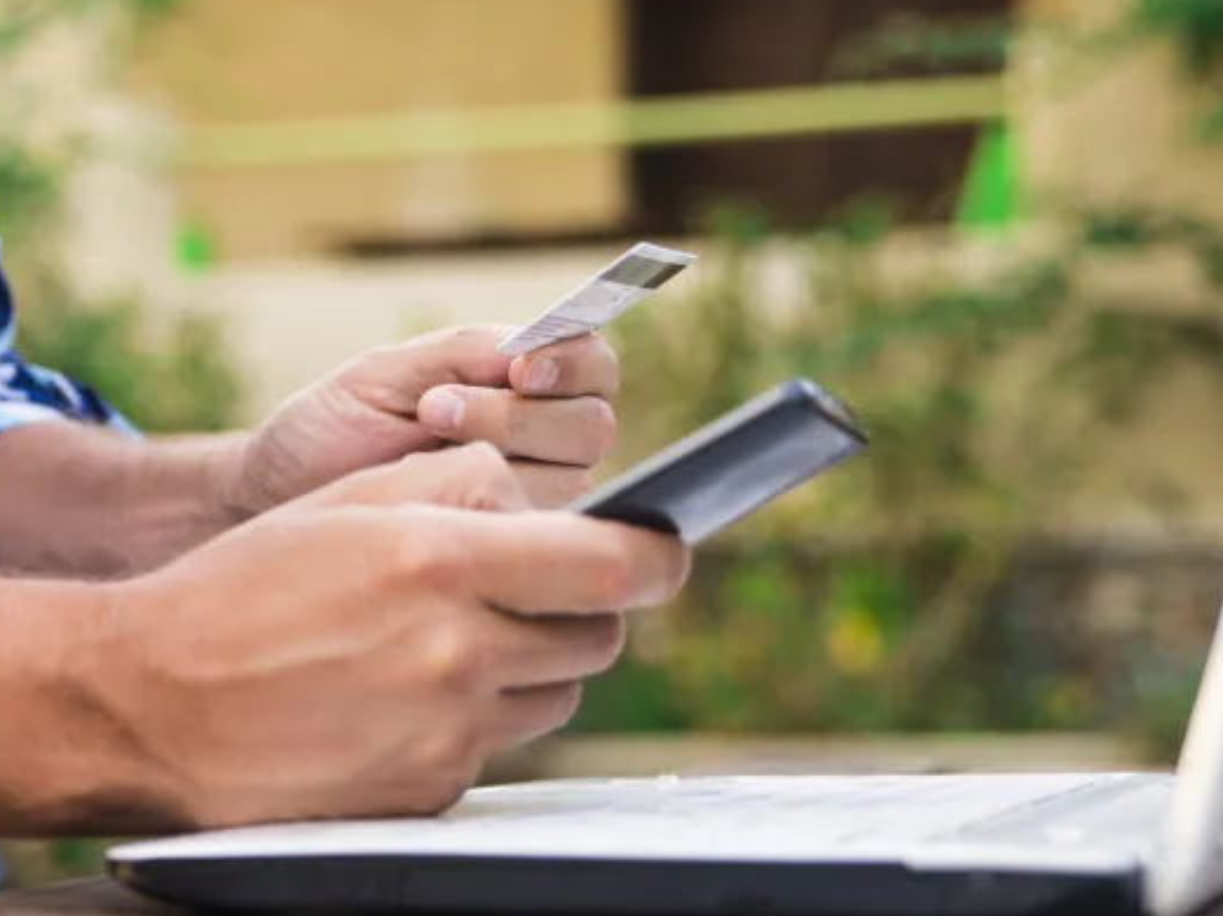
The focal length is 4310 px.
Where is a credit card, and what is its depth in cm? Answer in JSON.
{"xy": [600, 296], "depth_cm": 114.2}
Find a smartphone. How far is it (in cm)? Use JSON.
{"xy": [732, 465], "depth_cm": 99.7}
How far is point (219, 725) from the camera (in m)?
1.009
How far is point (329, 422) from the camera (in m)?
1.353
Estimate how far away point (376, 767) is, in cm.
101.6
